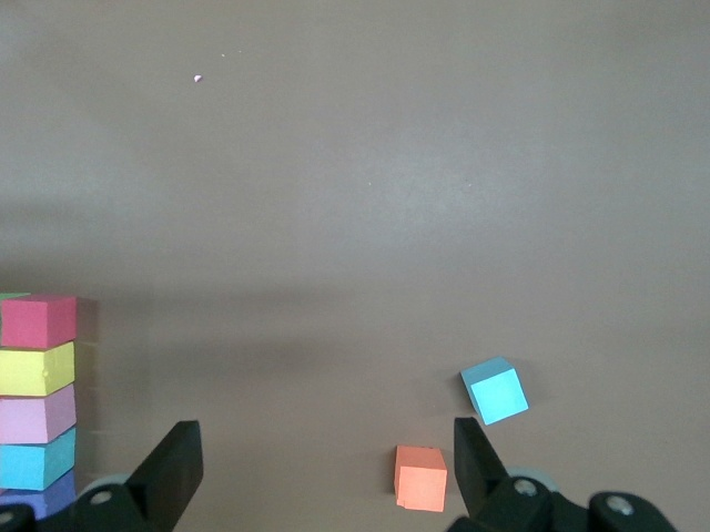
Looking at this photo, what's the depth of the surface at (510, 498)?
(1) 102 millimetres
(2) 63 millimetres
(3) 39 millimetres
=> 1
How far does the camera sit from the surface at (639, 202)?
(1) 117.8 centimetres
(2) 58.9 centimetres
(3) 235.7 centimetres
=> 2
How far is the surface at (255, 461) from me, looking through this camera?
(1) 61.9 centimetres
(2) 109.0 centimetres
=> 1
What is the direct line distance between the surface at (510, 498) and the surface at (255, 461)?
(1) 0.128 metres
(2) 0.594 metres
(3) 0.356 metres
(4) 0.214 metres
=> 2
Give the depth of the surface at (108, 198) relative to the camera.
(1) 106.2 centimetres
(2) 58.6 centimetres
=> 2
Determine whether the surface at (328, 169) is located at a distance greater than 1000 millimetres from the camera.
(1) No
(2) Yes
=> 1
